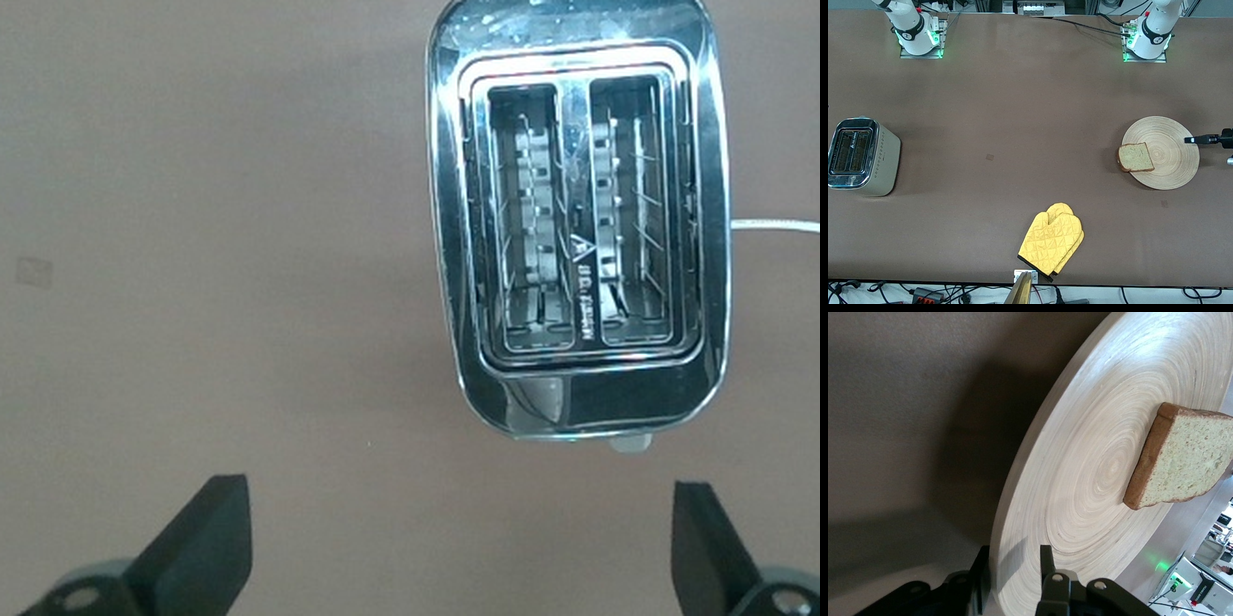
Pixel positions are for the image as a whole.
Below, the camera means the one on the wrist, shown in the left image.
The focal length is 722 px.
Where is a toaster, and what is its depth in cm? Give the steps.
Pixel: (577, 202)
Opposite edges: (436, 215), (729, 197)
Span in pixels = √((729 - 436)² + (215 - 197)²) = 294 px
Real span ≈ 15.3 cm
Distance from the camera = focal length × real span / span in pixels = 722 × 15.3 / 294 = 37.6 cm
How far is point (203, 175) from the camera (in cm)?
56.1
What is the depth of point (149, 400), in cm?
58.7
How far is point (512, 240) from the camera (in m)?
0.42
